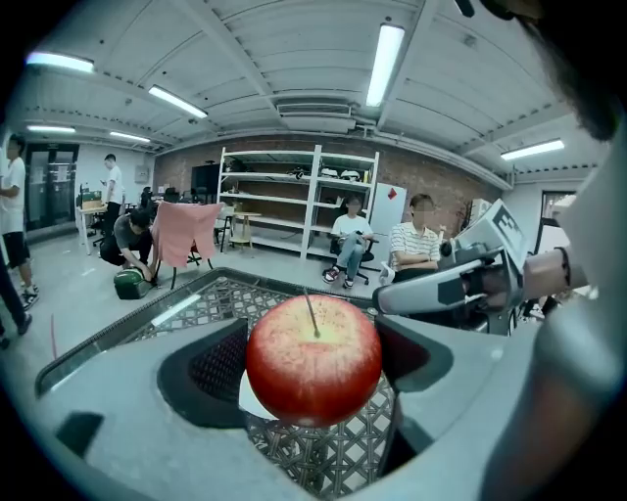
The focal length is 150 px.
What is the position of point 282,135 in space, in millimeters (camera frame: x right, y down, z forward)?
(-714, -2575, 2914)

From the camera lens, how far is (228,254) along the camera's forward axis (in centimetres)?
234.5

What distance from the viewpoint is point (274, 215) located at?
3.304 m

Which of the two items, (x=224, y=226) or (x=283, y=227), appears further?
(x=283, y=227)

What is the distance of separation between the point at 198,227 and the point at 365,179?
252.8 centimetres

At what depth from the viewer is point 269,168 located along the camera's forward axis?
3.108 m

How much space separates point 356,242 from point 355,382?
1.654 meters

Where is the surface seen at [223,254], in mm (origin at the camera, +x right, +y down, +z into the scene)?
(-1537, 143, 2311)

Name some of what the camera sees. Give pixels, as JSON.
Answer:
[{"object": "apple", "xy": [313, 358]}]

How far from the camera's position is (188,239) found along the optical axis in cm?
110.4

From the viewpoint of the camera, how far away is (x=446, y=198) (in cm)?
264.9

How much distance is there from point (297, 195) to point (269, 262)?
5.347 ft

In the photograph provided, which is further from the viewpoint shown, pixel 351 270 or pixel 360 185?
pixel 360 185

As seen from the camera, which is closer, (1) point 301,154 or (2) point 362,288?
(2) point 362,288

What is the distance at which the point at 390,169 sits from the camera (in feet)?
8.994

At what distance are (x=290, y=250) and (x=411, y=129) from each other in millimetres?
3669

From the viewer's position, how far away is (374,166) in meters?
2.182

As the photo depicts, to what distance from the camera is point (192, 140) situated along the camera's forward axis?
3.164 metres
